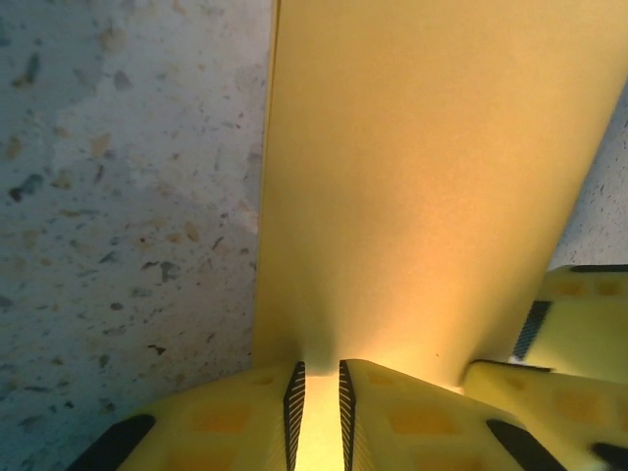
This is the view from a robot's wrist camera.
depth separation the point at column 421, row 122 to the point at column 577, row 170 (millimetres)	40
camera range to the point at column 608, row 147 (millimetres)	170
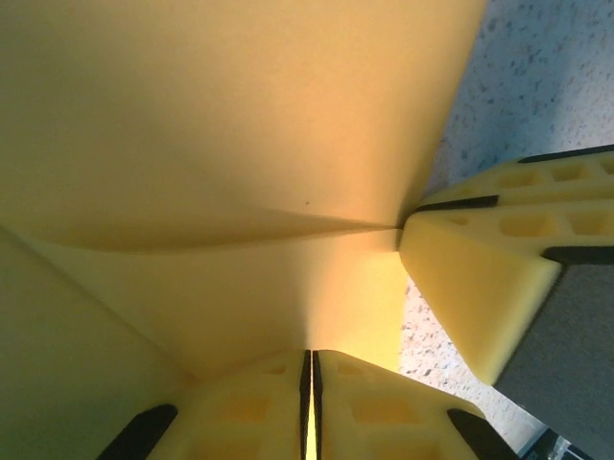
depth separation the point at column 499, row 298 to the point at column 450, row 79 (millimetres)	21
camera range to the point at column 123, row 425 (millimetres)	66
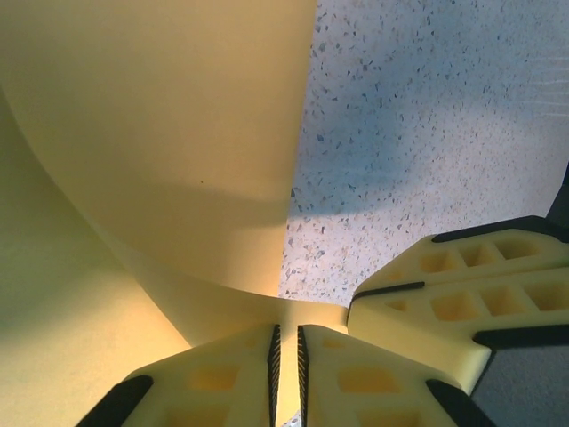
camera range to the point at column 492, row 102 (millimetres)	266
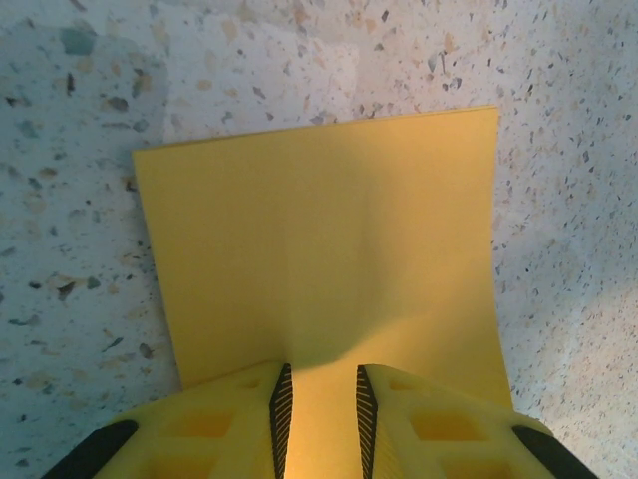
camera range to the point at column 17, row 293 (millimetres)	62
